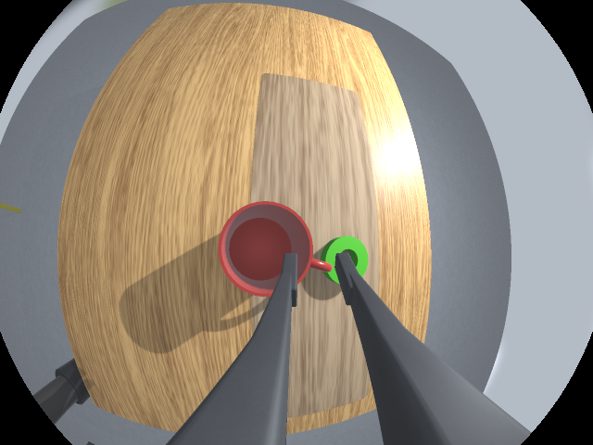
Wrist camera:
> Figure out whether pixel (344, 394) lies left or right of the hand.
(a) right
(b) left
(a) right
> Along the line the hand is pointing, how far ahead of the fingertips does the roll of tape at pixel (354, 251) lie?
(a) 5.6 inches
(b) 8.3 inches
(a) 5.6 inches
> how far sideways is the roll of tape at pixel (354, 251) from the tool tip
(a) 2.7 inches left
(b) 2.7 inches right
(b) 2.7 inches right
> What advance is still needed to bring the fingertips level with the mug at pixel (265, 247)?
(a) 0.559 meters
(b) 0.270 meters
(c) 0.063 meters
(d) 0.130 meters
(d) 0.130 meters
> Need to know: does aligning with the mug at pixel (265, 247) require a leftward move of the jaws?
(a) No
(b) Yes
(b) Yes
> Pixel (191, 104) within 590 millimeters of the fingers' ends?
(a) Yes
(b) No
(a) Yes
